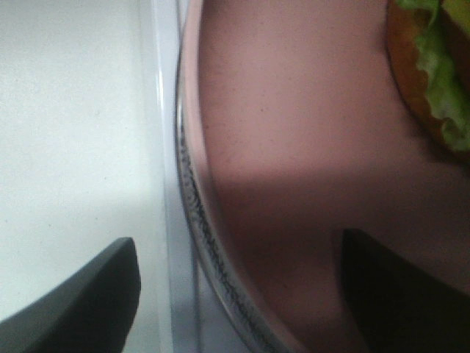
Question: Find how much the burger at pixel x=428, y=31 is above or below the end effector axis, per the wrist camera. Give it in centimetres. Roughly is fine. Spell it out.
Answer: Up seven centimetres

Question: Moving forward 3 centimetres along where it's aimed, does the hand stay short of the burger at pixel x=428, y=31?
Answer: No

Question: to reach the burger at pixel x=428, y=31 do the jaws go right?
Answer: Yes

